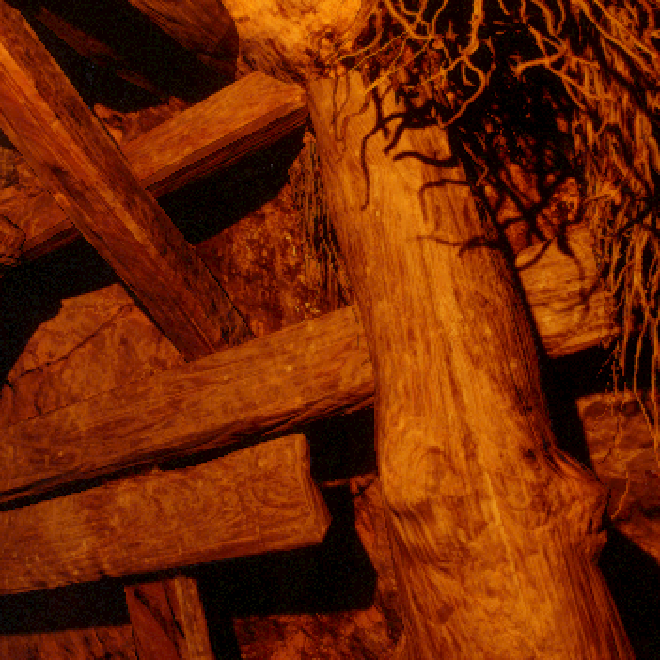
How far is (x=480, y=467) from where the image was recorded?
112 centimetres

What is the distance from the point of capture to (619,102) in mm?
1033

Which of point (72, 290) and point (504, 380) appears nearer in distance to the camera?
point (504, 380)

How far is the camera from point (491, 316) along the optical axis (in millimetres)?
1212

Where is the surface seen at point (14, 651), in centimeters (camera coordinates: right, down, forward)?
(-121, 119, 243)

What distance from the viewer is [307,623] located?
205 cm

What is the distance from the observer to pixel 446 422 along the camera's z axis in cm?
115

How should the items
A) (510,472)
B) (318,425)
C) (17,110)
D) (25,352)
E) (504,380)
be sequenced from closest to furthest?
(510,472) < (504,380) < (17,110) < (318,425) < (25,352)

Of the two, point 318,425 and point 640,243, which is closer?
point 640,243

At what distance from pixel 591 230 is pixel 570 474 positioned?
431mm

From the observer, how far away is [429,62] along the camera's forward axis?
1251 millimetres

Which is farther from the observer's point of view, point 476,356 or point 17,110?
point 17,110

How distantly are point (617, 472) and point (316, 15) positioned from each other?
128cm

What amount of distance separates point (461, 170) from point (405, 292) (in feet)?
1.01

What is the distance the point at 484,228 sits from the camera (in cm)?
129

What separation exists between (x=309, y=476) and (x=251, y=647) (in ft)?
2.71

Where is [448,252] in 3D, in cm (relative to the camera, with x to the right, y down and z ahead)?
(24, -16, 123)

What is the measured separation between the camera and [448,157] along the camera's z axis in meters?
1.30

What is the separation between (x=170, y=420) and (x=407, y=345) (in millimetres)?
843

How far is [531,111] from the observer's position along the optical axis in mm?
1523

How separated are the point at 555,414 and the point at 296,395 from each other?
64cm

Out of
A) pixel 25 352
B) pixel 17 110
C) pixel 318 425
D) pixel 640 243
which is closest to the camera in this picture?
pixel 640 243

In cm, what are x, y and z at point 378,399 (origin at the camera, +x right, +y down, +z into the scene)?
(9, 13, 128)
